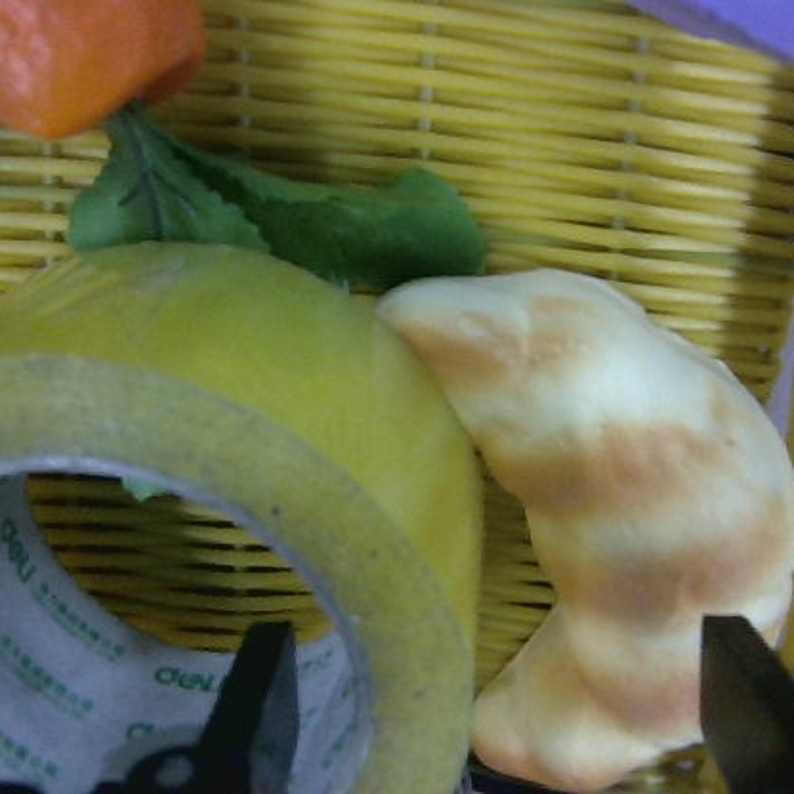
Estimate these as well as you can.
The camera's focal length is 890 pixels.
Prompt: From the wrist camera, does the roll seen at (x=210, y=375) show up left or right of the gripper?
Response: left

